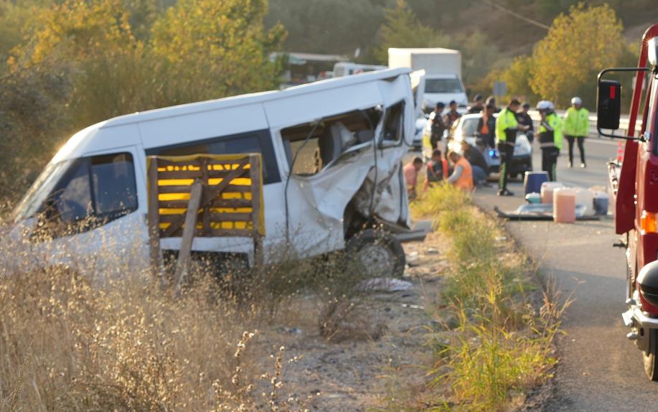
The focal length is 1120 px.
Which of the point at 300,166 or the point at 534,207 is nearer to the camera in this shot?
the point at 300,166

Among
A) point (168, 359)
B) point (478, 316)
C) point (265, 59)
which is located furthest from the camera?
point (265, 59)

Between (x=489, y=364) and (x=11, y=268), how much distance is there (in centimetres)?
334

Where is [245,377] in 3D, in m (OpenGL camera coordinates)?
(-0.56, -1.15, -7.46)

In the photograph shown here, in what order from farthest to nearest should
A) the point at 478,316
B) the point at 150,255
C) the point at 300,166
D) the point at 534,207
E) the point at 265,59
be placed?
1. the point at 265,59
2. the point at 534,207
3. the point at 300,166
4. the point at 150,255
5. the point at 478,316

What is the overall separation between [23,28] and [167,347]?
3155cm

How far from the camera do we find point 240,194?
10735 millimetres

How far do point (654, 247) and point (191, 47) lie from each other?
26.3 metres

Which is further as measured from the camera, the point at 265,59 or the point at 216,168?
the point at 265,59

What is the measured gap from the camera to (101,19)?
32.6 meters

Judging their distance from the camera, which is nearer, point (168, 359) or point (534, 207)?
point (168, 359)

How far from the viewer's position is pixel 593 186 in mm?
19404

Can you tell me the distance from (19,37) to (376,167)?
2594 cm

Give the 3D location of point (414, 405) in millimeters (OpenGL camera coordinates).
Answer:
(560, -1312, -7326)

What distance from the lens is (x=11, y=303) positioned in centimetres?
685

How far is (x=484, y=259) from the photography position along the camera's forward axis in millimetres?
11952

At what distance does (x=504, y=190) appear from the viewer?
21.0 meters

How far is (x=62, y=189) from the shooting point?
426 inches

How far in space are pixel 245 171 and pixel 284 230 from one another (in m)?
1.28

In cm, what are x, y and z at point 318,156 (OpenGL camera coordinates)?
(-12, 55, -1246)

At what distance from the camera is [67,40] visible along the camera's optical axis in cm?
2320

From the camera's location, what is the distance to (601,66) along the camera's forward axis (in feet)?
173

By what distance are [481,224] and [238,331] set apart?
761 centimetres
